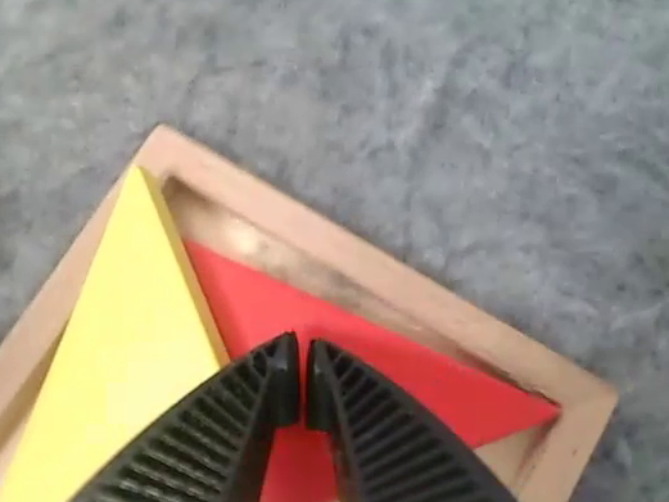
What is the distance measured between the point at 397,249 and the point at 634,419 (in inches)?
2.57

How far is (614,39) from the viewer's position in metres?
0.15

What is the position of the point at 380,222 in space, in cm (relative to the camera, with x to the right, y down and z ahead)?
(1.1, -0.7, 14.3)

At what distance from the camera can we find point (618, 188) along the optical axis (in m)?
0.14

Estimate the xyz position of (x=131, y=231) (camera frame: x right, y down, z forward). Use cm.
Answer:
(-4.6, -0.4, 13.1)

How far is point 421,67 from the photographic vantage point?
0.15m

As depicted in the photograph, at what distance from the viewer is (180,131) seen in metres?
0.15

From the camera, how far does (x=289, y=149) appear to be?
148 mm

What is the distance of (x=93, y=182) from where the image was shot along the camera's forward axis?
147 millimetres

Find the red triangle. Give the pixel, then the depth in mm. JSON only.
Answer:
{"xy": [435, 394], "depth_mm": 125}

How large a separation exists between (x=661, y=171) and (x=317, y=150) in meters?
0.08

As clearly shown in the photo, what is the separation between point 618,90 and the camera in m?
0.15

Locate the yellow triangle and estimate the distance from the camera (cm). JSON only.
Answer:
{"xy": [116, 376], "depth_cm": 12.3}

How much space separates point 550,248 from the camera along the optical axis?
0.461ft

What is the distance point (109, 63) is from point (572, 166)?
0.12m

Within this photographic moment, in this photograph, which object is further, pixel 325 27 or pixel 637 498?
pixel 325 27

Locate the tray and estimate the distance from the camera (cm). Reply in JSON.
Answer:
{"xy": [429, 295], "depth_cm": 13.0}

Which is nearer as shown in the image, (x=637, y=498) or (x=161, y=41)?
(x=637, y=498)
